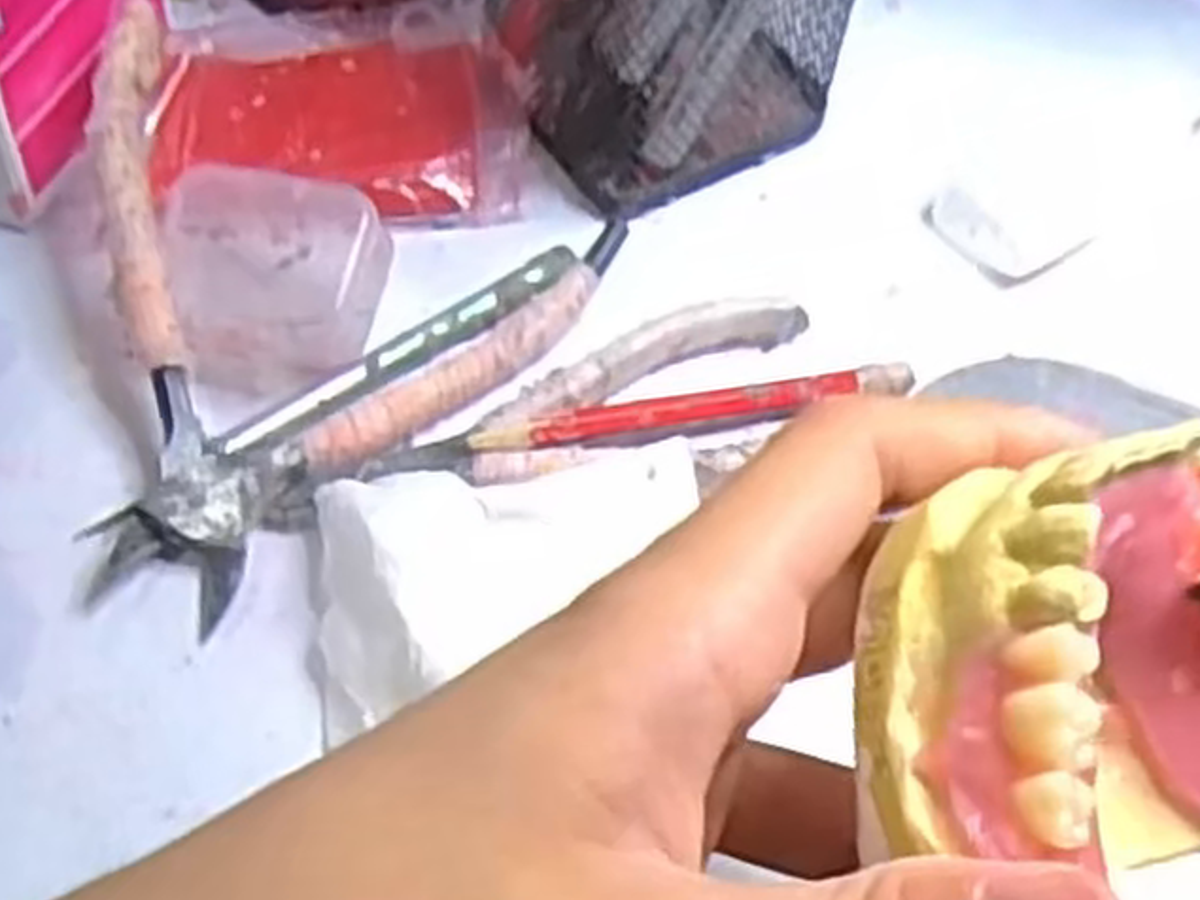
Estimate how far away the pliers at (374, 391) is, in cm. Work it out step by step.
Edge pixels: (132, 0), (132, 574)
Physical size across the line of sight ≈ 13.2 cm
Apparent size = 574 - 0 = 574 px
Focal length ≈ 1440 px
Depth = focal length × physical size / apparent size = 1440 × 13.2 / 574 = 33.1 cm
